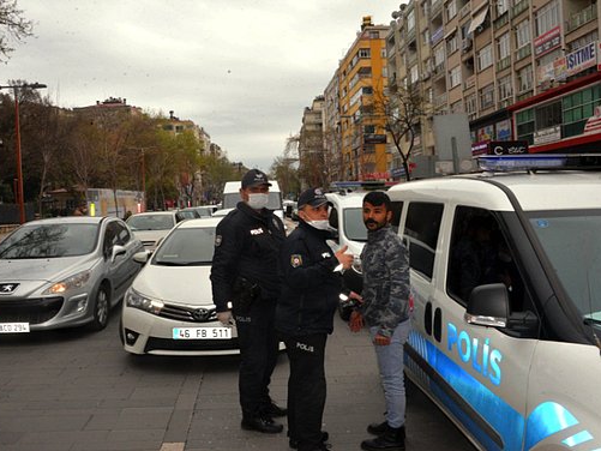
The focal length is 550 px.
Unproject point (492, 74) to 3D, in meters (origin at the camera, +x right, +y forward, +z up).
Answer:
(13.27, 38.69, 10.41)

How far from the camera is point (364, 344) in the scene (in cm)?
677

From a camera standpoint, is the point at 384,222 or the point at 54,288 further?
the point at 54,288

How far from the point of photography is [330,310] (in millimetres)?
3495

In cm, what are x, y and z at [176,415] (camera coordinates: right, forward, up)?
(-101, 452, -156)

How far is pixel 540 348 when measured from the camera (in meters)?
2.40

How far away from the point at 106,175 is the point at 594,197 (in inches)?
2092

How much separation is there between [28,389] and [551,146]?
3094 cm

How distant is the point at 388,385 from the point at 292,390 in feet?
2.10

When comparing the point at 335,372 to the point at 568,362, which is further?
the point at 335,372

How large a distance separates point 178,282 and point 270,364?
6.86ft

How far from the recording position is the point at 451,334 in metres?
3.41

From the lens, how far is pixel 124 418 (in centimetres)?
449

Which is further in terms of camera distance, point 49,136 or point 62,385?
point 49,136

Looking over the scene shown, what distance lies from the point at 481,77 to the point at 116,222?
120 ft

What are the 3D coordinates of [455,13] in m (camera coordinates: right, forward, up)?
(12.35, 44.60, 16.92)

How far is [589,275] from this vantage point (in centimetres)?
263

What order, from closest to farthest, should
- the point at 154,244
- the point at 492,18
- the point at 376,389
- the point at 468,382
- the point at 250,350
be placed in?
the point at 468,382, the point at 250,350, the point at 376,389, the point at 154,244, the point at 492,18

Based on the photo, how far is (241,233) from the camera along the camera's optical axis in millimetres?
4098

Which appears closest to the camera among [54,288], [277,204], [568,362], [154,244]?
[568,362]

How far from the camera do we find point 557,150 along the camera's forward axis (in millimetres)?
30105

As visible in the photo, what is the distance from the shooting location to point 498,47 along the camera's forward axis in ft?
124

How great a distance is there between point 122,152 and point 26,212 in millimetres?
11743
